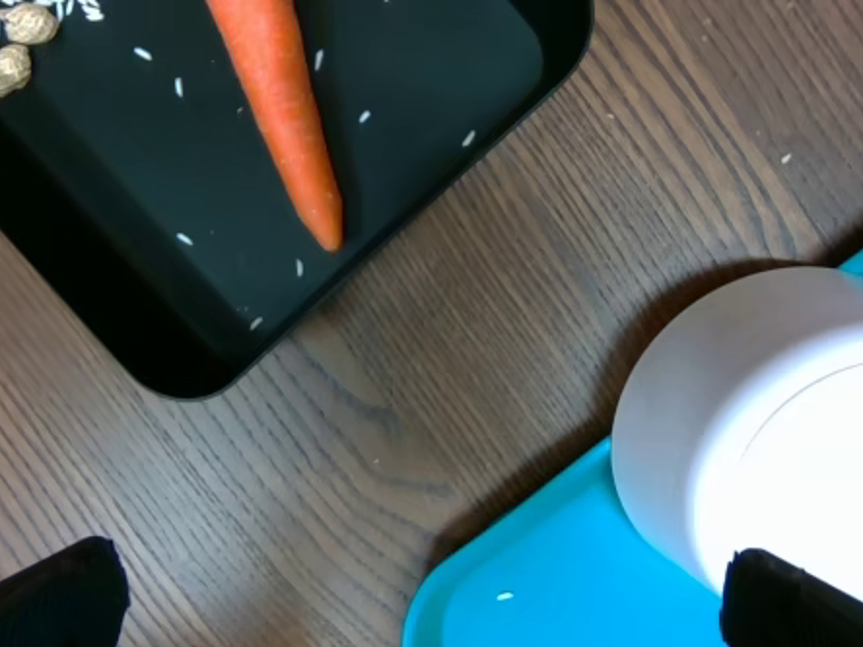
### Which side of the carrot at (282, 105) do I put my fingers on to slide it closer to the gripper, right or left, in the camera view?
Left

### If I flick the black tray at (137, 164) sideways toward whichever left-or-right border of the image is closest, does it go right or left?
Left

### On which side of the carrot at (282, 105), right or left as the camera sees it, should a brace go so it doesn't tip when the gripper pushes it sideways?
Left

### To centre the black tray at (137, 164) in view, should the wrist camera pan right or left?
Left

